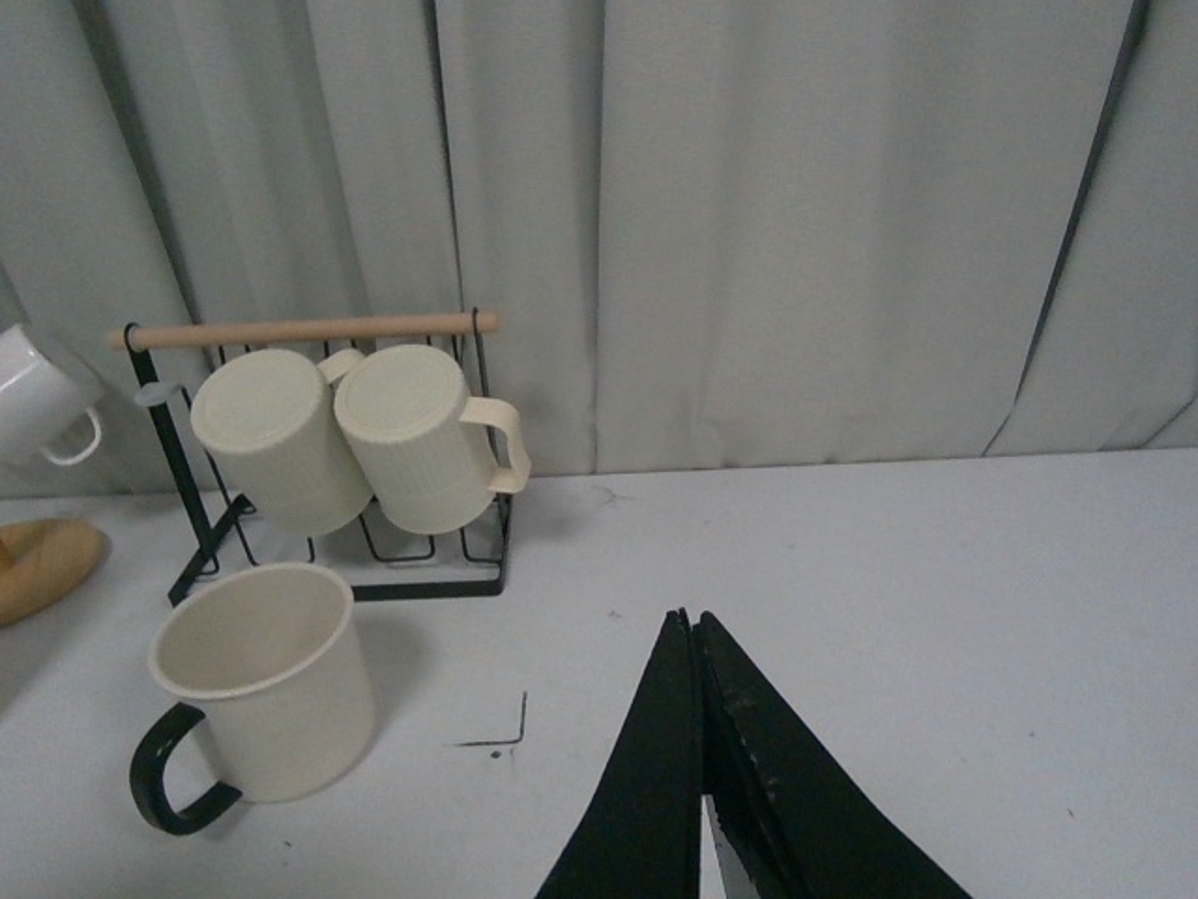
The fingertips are 0.271 m off the table.
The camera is 0.342 m above the table.
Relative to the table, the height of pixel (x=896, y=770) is 0.000 m.
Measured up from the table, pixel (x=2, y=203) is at 0.250 m.
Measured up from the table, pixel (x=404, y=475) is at 0.118 m.
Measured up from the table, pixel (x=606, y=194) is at 0.243 m.
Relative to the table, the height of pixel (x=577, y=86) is 0.306 m.
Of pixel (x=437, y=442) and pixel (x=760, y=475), pixel (x=437, y=442) is higher.
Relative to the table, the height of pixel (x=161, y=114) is 0.298 m.
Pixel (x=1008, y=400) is 0.069 m above the table.
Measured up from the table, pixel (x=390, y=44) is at 0.333 m.
